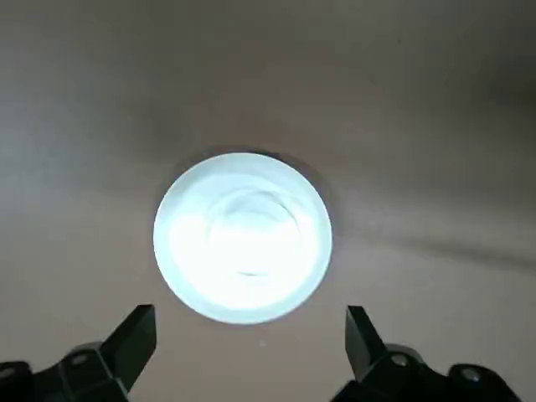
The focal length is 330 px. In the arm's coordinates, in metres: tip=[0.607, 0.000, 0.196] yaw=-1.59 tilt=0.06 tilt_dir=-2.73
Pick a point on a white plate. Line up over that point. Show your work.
White plate: at (243, 234)
Spot straight below the gripper: (260, 219)
Gap right in the image ~ -0.018 m
Gap up in the image ~ -0.016 m
Image right, in the arm's axes = (cos(yaw), sin(yaw)) = (cos(-1.59), sin(-1.59)) = (-0.019, -1.000)
Image up, in the arm's axes = (-sin(yaw), cos(yaw)) = (1.000, -0.019)
Move = gap right * image right + gap up * image up = -0.018 * (-0.019, -1.000) + (-0.016) * (1.000, -0.019) = (-0.016, 0.018) m
Goal = tip + move = (0.607, 0.000) + (-0.016, 0.018) = (0.591, 0.018) m
Distance to move = sqrt((-0.016)**2 + 0.018**2) = 0.024 m
Lined up to begin with (within 0.02 m)? 0.024 >= 0.02, so no
